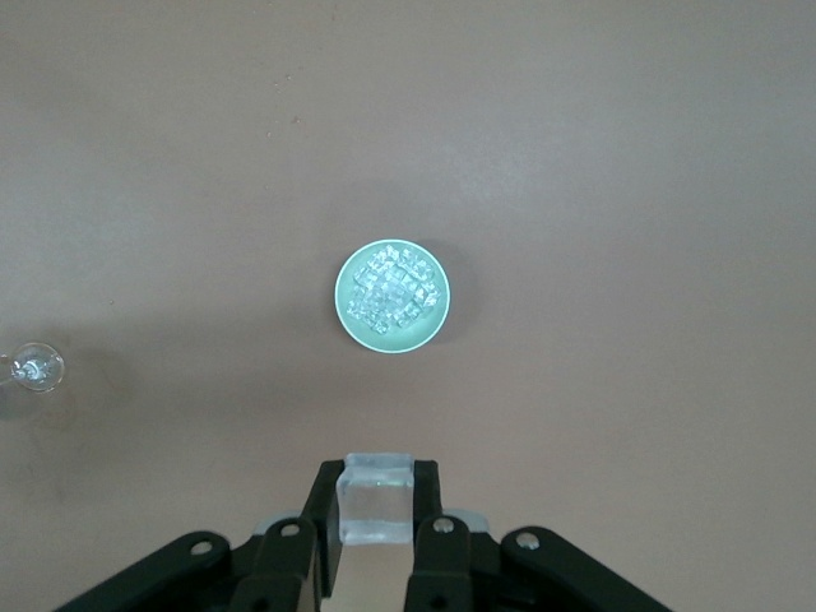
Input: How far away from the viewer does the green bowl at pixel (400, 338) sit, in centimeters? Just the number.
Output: 60.3
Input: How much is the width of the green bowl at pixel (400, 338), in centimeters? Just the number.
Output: 13.6
